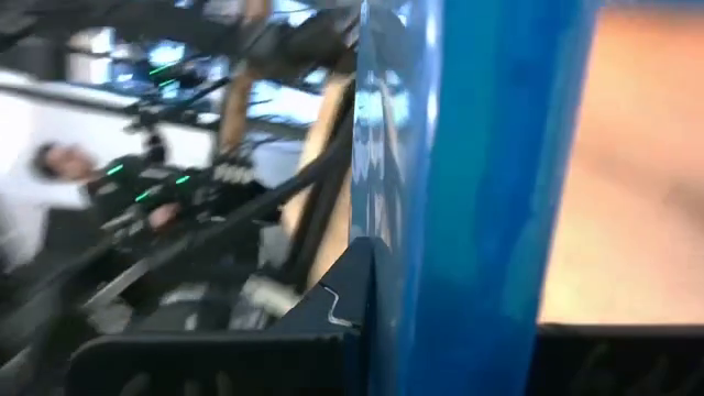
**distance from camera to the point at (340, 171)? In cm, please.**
About 53.8 cm.

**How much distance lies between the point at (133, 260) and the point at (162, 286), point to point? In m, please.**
Approximately 0.057 m.

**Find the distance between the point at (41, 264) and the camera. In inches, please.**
About 18.0 in from the camera.

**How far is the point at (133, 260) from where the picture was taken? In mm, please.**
Depth: 512 mm.

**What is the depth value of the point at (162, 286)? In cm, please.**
Close to 50.9 cm.

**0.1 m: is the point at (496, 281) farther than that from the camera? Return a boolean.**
false

